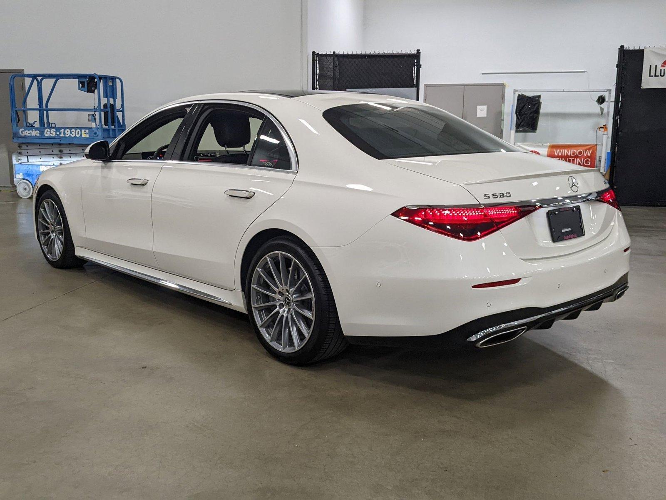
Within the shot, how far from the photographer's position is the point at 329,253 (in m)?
2.59

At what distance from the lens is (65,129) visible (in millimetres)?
9430

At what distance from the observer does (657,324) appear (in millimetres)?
3594

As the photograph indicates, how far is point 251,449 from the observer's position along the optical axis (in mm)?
2201

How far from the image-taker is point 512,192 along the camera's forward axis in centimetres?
238

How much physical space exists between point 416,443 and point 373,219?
87 cm

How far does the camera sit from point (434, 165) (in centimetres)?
256

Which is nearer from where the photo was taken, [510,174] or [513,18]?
[510,174]

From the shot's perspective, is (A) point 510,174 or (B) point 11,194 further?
(B) point 11,194

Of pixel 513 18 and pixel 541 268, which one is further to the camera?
pixel 513 18

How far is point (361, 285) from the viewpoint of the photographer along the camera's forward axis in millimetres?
2508

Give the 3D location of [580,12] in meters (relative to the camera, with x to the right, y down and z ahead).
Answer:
(5.40, -5.19, 13.25)

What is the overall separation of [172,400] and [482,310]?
136 cm

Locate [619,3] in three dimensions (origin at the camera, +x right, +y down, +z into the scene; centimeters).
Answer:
(617, -531, 1307)

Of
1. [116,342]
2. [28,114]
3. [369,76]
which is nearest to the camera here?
[116,342]

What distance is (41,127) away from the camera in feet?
31.3

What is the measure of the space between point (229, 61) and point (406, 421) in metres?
8.67

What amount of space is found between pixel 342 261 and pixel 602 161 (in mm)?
9414

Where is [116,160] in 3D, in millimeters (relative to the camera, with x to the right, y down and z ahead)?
(-1431, -593, 4008)

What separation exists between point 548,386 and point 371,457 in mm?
1037

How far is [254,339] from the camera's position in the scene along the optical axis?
11.0 ft

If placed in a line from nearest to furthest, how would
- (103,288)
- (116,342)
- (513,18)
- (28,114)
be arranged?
(116,342) → (103,288) → (28,114) → (513,18)

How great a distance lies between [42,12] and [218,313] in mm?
8955
